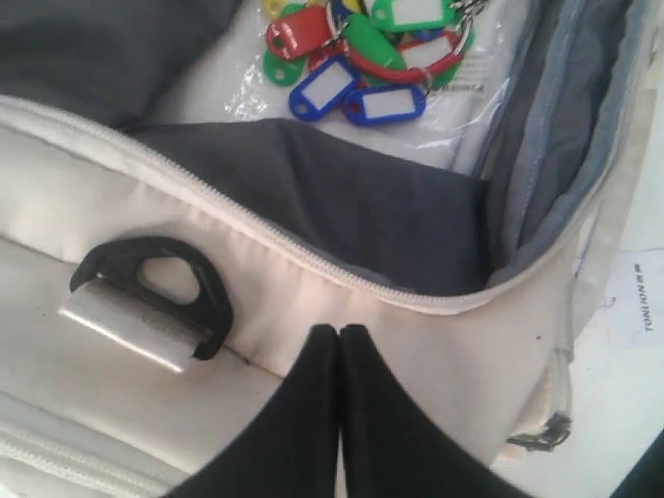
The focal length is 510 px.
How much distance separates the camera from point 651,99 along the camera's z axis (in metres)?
0.391

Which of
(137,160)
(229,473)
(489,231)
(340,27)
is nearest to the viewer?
(229,473)

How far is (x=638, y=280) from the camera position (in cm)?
37.7

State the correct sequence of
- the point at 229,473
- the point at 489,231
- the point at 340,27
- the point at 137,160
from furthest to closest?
the point at 340,27 → the point at 489,231 → the point at 137,160 → the point at 229,473

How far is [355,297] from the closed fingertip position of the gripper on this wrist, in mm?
52

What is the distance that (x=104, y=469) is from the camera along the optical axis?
154mm

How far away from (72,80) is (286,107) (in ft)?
0.371

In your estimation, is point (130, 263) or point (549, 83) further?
point (549, 83)

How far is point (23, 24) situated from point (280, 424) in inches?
9.28

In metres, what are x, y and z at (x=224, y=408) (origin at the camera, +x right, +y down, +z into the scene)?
(-0.035, 0.059, 0.167)

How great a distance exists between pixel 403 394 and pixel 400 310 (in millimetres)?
89

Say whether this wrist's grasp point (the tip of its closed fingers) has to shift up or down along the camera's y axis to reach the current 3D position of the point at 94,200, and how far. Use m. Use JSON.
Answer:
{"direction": "up", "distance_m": 0.040}

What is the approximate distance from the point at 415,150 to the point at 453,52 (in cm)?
6.3

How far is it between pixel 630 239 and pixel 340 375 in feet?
1.202

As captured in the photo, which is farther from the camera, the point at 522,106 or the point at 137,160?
the point at 522,106

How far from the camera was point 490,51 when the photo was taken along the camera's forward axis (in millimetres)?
309

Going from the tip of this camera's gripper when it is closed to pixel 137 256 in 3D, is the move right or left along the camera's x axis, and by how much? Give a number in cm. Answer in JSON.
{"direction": "left", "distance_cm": 6.2}

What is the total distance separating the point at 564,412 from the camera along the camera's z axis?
0.617ft

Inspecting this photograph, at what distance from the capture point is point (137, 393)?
16.0 cm

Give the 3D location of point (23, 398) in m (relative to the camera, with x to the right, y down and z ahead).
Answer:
(-0.090, 0.050, 0.150)

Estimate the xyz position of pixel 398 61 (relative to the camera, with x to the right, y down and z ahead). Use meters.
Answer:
(0.041, -0.098, 0.305)

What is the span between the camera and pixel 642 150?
1.294 feet

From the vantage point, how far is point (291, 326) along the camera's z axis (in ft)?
0.571

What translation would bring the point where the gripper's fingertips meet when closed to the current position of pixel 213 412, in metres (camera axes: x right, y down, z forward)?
(-0.039, 0.028, 0.046)

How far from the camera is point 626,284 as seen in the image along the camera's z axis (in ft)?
1.228

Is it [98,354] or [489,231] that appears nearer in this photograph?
[98,354]
